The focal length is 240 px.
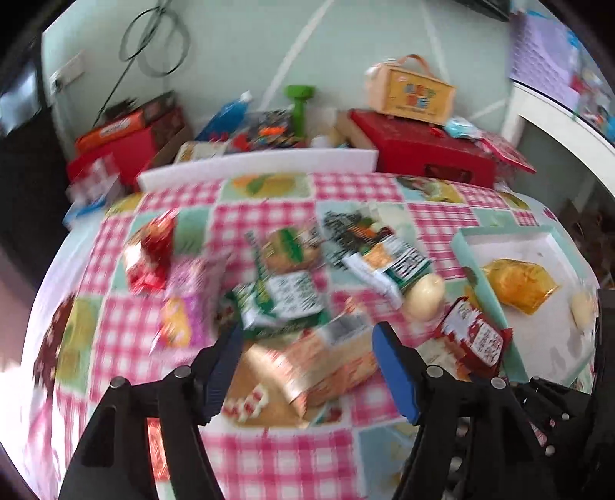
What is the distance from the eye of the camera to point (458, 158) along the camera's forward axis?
0.40m

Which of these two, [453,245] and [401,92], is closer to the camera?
[453,245]

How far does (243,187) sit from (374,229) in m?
0.18

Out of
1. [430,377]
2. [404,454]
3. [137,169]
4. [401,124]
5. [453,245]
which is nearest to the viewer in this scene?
[430,377]

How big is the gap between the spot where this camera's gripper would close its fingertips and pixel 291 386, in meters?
0.04

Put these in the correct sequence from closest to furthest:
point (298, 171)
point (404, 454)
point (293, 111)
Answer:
point (404, 454)
point (298, 171)
point (293, 111)

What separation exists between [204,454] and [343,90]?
69.4 centimetres

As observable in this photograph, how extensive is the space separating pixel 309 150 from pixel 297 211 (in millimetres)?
127

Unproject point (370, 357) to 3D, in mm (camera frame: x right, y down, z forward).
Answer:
(45, 64, 152)

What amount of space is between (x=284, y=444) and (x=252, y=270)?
0.16m

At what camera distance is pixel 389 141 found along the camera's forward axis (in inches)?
14.84

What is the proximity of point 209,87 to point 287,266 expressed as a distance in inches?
22.50

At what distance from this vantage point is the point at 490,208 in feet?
1.01

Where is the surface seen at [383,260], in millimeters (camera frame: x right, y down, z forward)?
(71, -4, 209)

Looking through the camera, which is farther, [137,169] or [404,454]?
[137,169]

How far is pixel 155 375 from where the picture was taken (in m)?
0.16

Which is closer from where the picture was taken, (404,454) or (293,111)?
(404,454)

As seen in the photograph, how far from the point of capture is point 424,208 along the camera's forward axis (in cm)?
29.4

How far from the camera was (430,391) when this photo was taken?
6.4cm

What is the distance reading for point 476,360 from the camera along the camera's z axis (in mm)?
150

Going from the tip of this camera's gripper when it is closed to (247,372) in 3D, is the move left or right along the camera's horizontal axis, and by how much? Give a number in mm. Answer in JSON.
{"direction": "left", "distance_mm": 45}

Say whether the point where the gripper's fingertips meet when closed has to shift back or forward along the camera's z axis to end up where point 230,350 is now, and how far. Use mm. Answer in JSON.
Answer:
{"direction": "back", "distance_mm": 33}

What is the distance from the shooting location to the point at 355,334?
0.509ft

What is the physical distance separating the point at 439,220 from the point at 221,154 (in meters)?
0.41

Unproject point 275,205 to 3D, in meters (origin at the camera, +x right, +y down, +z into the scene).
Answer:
(-0.038, -0.072, 0.278)

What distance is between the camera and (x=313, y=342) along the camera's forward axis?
0.15 m

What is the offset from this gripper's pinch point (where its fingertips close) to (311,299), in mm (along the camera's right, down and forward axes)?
(4, -7, 53)
